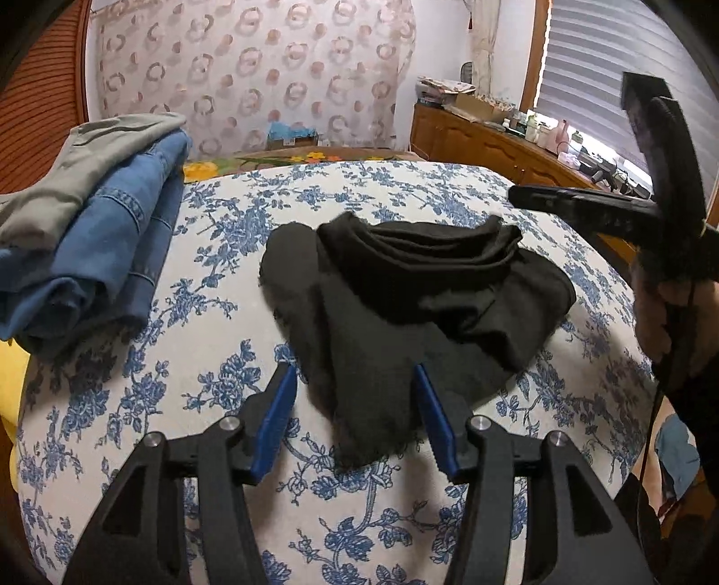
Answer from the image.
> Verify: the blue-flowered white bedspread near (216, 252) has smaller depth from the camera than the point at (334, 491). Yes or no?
no
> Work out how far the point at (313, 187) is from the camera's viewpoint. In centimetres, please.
It's about 29.7cm away.
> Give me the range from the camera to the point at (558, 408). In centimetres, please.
Estimated at 13.3cm.
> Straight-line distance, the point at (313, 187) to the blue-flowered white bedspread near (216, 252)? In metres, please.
Estimated: 0.145m.
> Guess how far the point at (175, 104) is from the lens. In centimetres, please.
Roughly 118.4cm.
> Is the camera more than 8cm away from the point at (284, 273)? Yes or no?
yes
